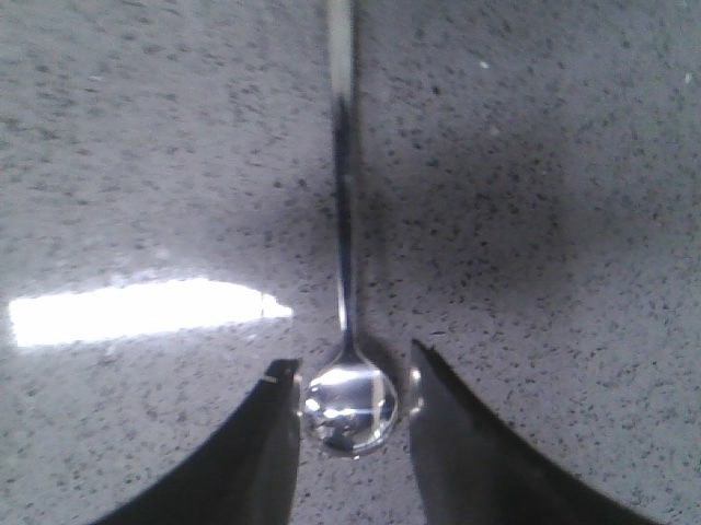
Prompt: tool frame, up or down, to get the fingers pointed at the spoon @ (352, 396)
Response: Down.

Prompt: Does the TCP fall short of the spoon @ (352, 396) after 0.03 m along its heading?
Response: Yes.

